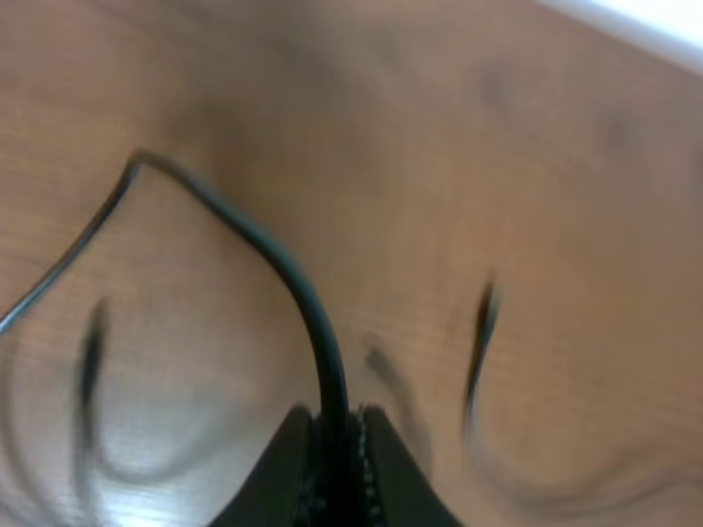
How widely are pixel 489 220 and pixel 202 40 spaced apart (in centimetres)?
22.7

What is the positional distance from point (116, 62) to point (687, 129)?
442 millimetres

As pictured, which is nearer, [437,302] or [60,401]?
[60,401]

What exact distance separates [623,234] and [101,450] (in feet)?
1.282

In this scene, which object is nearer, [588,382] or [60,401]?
[60,401]

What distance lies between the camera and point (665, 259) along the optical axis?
1.262ft

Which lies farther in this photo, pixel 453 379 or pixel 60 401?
pixel 453 379

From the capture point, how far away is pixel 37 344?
0.255 m

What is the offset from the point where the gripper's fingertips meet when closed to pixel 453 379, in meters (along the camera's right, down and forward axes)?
(0.072, 0.045, 0.228)

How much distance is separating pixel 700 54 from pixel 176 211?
0.455m

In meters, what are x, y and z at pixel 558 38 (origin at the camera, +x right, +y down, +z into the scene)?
(0.162, -0.177, 0.376)

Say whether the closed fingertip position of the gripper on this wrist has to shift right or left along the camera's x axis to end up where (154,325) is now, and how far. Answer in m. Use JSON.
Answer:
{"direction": "left", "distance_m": 0.111}

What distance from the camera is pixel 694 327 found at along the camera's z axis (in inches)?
15.23

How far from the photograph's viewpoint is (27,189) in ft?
0.856

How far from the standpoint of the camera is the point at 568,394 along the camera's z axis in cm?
34.7

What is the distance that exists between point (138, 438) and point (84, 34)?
24.0 cm

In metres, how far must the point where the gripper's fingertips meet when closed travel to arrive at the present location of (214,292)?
0.206

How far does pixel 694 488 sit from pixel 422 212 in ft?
0.997

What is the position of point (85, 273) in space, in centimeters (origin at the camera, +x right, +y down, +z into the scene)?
(-15.1, 0.5, 26.5)

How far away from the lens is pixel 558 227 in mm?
359

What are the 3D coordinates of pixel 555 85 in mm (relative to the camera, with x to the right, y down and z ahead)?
(158, -138, 371)

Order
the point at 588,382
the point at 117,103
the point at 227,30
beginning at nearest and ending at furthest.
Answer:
the point at 117,103
the point at 227,30
the point at 588,382

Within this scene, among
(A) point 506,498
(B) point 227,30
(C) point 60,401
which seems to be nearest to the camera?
(C) point 60,401

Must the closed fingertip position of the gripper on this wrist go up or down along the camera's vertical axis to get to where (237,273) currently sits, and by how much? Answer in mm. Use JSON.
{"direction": "up", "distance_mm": 28}

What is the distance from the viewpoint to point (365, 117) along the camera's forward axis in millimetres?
323

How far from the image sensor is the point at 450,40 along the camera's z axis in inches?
13.68

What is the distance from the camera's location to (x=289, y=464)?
69mm
